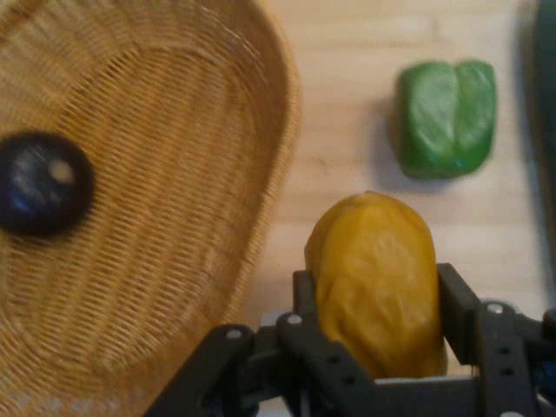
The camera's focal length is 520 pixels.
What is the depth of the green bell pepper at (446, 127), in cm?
33.8
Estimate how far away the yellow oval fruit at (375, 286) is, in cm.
16.6
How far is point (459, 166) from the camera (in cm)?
34.5
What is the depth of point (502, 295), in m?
0.371
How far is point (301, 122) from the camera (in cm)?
41.2
